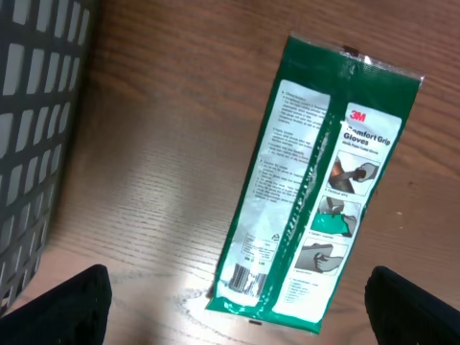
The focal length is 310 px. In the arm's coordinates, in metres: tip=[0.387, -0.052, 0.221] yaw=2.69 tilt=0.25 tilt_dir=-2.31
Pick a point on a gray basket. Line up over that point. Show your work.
Gray basket: at (7, 44)
Going straight down, the gripper lands at: (218, 157)
Offset right in the picture ≈ -0.103 m
Offset up in the picture ≈ 0.080 m
Picture right, in the arm's axes = (cos(yaw), sin(yaw)) = (cos(2.69), sin(2.69)) = (-0.900, 0.436)
Picture up, in the arm's axes = (-sin(yaw), cos(yaw)) = (-0.436, -0.900)
Move = offset right × picture right + offset up × picture up = -0.103 × (-0.900, 0.436) + 0.080 × (-0.436, -0.900) = (0.058, -0.117) m
New position = tip + move = (0.387, -0.052) + (0.058, -0.117) = (0.445, -0.169) m
Distance to move = √(0.058² + (-0.117)²) = 0.131 m
Already lined up (within 0.02 m)? 0.131 ≥ 0.02, so no
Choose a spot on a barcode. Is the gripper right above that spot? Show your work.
Barcode: at (247, 282)
Going straight down, the gripper lands at: (218, 157)
Offset right in the picture ≈ 0.031 m
Offset up in the picture ≈ -0.137 m
Picture right, in the arm's axes = (cos(yaw), sin(yaw)) = (cos(2.69), sin(2.69)) = (-0.900, 0.436)
Picture up, in the arm's axes = (-sin(yaw), cos(yaw)) = (-0.436, -0.900)
Move = offset right × picture right + offset up × picture up = 0.031 × (-0.900, 0.436) + (-0.137) × (-0.436, -0.900) = (0.032, 0.137) m
New position = tip + move = (0.387, -0.052) + (0.032, 0.137) = (0.419, 0.085) m
Distance to move = √(0.032² + 0.137²) = 0.141 m
Lined up (within 0.02 m)? 0.141 ≥ 0.02, so no
